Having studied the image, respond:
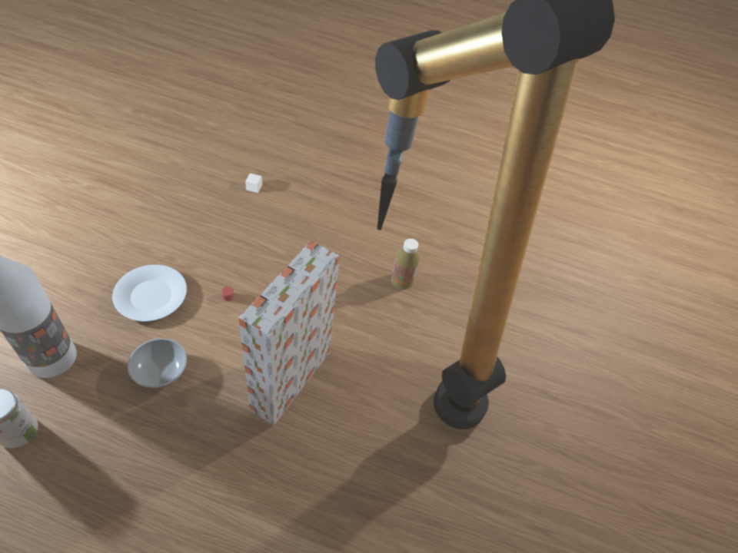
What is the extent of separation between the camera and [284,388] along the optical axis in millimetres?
1009

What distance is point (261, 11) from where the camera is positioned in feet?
6.54

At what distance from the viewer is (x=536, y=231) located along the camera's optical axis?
1.46 metres

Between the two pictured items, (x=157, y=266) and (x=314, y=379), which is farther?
(x=157, y=266)

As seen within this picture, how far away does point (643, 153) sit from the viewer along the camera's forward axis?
1.72m

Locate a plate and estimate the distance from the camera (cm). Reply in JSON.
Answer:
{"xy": [149, 293], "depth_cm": 121.3}

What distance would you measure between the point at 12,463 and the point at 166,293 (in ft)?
1.35

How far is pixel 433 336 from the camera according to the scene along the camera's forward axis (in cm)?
122.5

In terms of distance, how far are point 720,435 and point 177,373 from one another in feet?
3.55

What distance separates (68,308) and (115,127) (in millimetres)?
594

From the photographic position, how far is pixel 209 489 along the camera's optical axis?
0.98 metres

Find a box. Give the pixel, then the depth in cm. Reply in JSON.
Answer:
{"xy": [289, 331], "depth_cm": 89.3}

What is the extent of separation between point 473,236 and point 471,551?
732mm

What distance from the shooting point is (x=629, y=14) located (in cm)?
228.6

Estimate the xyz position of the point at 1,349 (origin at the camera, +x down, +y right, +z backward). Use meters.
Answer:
(0.139, -0.706, -1.101)

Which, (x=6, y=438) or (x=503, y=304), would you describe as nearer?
(x=503, y=304)

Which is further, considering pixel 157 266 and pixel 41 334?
pixel 157 266

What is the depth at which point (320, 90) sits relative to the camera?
174.2cm

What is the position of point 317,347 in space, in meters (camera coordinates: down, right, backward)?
(0.134, -0.096, -1.078)
